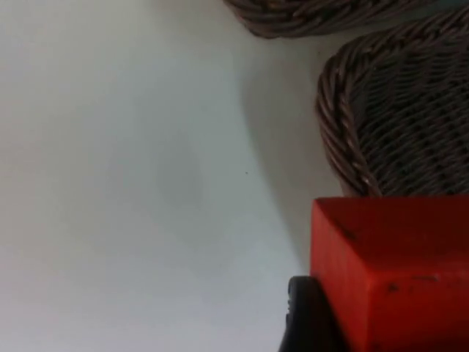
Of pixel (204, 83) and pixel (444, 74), pixel (204, 83) is lower.
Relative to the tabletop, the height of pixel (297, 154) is 0.0 cm.
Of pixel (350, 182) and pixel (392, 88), pixel (392, 88) is lower.
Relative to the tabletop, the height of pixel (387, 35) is 6.3 cm.
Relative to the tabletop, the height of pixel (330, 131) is 6.1 cm.
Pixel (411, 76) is 3.3 cm above the tabletop.
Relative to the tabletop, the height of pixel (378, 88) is 3.3 cm.
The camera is 25.2 cm above the tabletop.
